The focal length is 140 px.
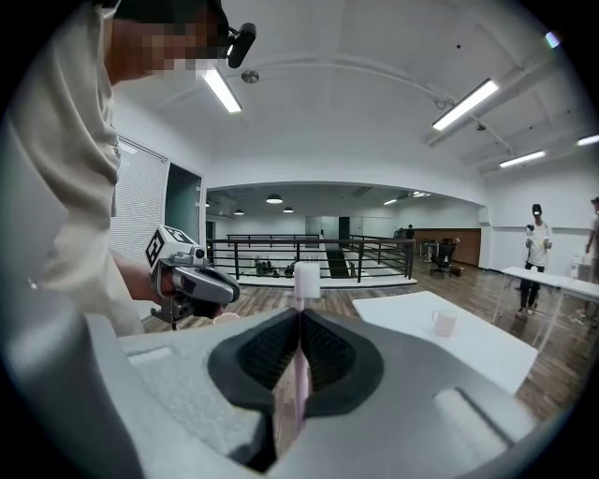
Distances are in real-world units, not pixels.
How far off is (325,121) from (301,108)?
1.844 feet

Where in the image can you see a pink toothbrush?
(298, 374)

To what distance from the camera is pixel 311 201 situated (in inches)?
253.43

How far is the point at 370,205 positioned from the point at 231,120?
246.74 inches

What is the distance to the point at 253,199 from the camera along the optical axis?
6662 mm

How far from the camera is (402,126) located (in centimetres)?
229.1

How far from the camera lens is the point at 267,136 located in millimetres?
2493

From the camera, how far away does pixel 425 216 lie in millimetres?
5162

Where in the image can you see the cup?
(442, 322)

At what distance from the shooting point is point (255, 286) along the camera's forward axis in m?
2.671

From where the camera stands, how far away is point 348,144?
2459 mm

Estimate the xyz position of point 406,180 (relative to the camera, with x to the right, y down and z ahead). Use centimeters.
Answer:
(227.0, -123.8, 249.3)

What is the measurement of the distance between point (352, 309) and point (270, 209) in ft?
19.256

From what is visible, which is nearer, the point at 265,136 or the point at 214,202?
the point at 265,136

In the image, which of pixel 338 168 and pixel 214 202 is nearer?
pixel 338 168

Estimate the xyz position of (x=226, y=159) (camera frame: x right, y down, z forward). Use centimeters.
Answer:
(-161.4, -168.0, 259.4)

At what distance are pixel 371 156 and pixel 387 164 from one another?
0.381 m

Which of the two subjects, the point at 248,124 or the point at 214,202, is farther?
the point at 214,202

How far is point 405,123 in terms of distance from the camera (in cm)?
225.9
